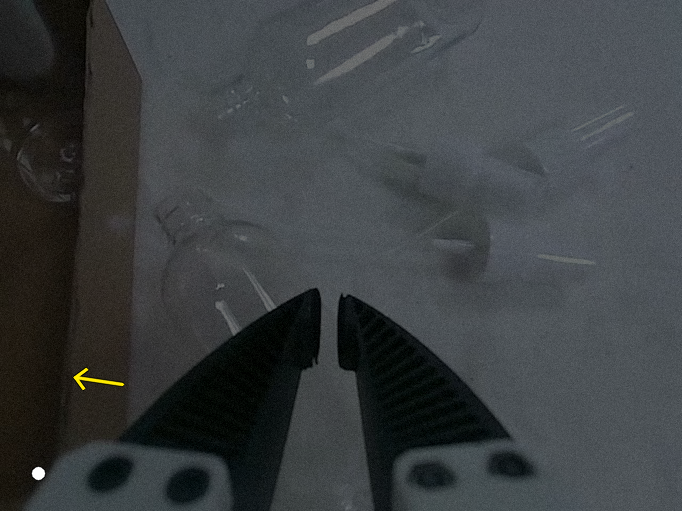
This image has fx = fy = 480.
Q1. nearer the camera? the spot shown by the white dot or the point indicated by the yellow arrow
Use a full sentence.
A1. Weighing the spot shown by the white dot against the point indicated by the yellow arrow for camera distance, the nearer is the point indicated by the yellow arrow.

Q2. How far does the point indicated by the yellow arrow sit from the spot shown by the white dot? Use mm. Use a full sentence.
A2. Between the spot shown by the white dot and the point indicated by the yellow arrow, the distance is 65mm.

